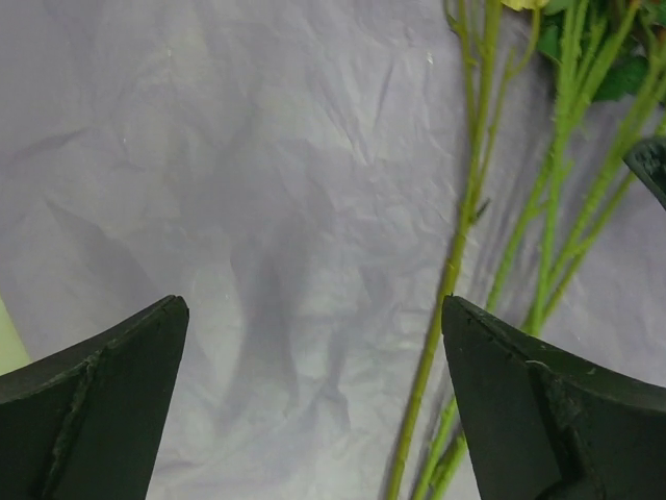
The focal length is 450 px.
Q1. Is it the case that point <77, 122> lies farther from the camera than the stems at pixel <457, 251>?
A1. no

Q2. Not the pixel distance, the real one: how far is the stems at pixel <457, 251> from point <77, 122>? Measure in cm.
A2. Estimated: 20.2 cm.

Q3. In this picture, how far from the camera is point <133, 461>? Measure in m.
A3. It's 0.105 m away.

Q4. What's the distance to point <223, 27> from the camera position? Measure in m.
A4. 0.218 m.

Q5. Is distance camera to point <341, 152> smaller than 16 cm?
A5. no

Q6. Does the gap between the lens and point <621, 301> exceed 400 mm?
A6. no

